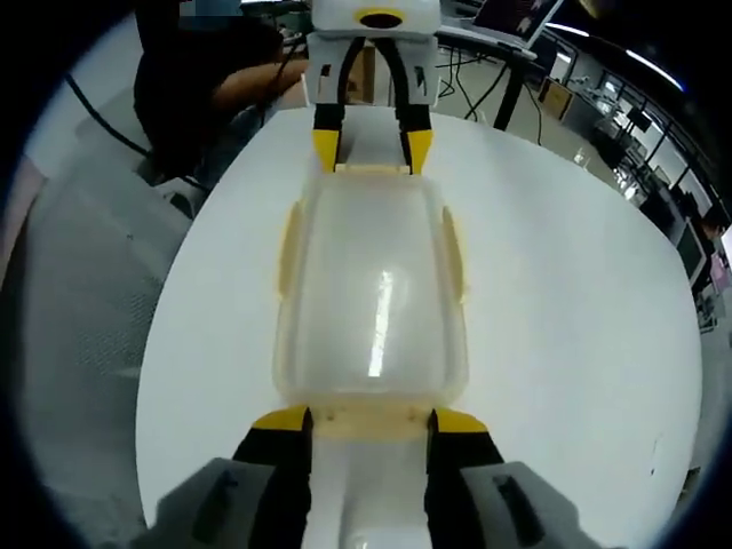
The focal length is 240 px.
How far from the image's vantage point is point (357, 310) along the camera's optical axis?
0.483 ft

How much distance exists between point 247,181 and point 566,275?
1.041 feet

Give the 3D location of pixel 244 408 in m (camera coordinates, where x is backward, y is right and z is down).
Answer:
(-0.121, -0.076, 0.071)

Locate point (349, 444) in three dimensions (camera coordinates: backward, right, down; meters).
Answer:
(-0.111, -0.010, 0.081)

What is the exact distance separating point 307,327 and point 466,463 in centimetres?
11.3

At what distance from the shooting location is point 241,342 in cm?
13.8

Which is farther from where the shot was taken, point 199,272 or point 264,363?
point 199,272

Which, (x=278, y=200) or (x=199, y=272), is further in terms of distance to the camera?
(x=278, y=200)

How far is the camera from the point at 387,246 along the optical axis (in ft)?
0.522

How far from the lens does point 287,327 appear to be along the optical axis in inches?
5.59

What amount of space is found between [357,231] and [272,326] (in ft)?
0.278

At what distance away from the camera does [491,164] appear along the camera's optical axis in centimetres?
22.1

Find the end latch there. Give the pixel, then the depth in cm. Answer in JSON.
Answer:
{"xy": [371, 423], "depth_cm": 10.8}

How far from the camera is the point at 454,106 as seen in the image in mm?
1674

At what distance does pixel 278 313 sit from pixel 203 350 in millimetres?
63

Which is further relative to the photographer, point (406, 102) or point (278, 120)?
point (278, 120)

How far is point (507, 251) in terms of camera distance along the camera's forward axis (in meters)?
0.171

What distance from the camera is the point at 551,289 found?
15.8 centimetres
